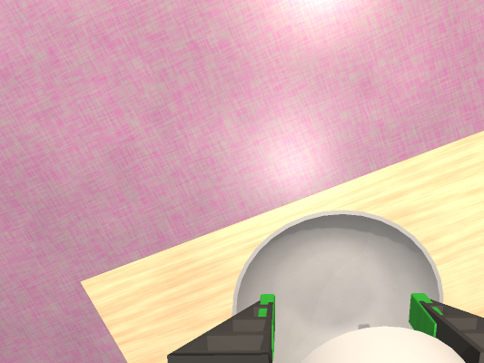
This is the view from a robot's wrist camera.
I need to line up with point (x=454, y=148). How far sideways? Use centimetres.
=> right by 10 centimetres
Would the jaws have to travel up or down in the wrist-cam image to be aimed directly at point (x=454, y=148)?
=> up
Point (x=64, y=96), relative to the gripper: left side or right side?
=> left
